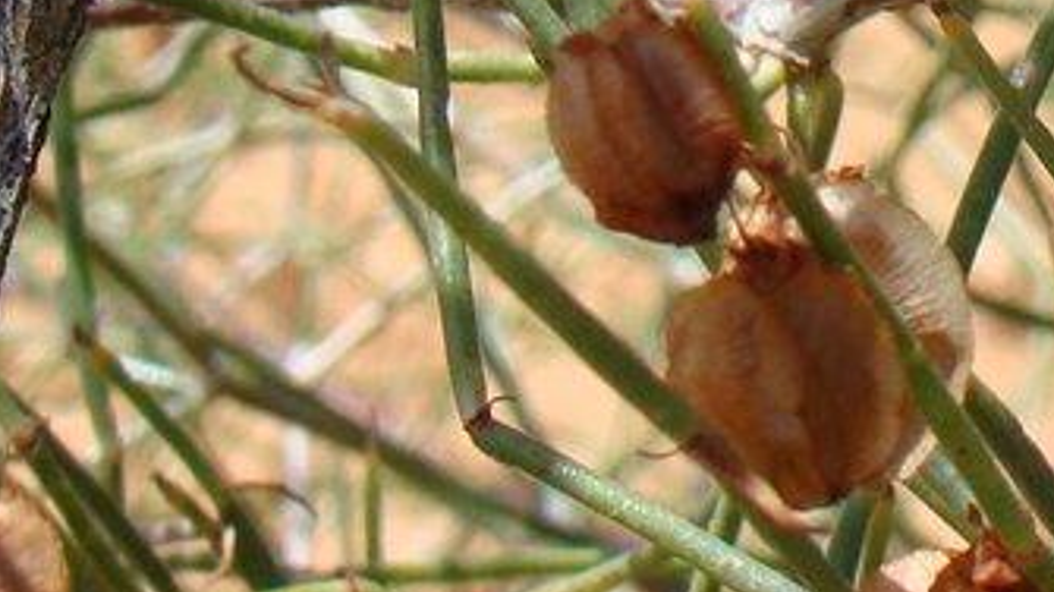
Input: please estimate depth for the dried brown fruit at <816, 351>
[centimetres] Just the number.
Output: 19.1
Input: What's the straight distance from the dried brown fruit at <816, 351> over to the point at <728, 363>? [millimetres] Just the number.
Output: 3
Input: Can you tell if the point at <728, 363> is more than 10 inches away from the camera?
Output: No
